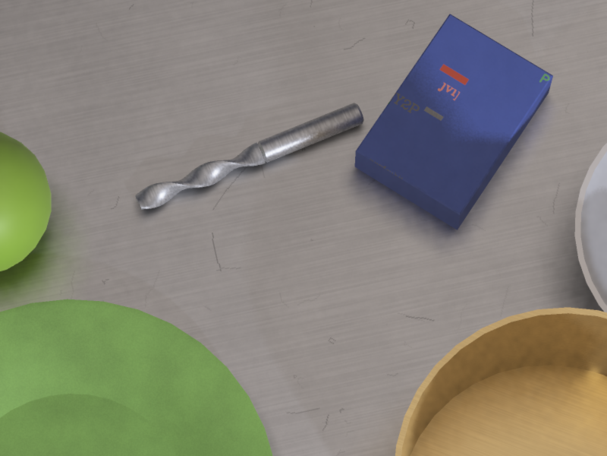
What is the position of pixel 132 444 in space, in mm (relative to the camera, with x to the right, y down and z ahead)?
(-89, 112, 1265)

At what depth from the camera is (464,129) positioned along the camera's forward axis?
1.29 metres

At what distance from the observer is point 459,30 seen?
1310 millimetres

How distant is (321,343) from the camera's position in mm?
1285

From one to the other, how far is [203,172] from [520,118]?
6.75 inches

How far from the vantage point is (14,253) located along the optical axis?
1.26m

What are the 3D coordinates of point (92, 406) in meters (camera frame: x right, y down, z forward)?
(-0.110, 0.093, 1.271)

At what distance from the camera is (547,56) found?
1334 mm

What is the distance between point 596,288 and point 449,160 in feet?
0.35

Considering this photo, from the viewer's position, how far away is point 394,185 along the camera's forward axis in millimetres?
1302

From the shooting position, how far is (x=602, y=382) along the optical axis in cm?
127.5

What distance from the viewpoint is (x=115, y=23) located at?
134.1 centimetres

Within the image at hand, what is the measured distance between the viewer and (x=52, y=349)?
4.172 ft

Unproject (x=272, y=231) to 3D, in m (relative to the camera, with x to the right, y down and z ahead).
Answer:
(-0.016, 0.002, 1.304)

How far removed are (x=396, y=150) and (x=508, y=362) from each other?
127 millimetres

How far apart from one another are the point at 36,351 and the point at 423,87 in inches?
9.74

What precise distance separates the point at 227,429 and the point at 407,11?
258 millimetres

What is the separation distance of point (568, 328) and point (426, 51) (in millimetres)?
183
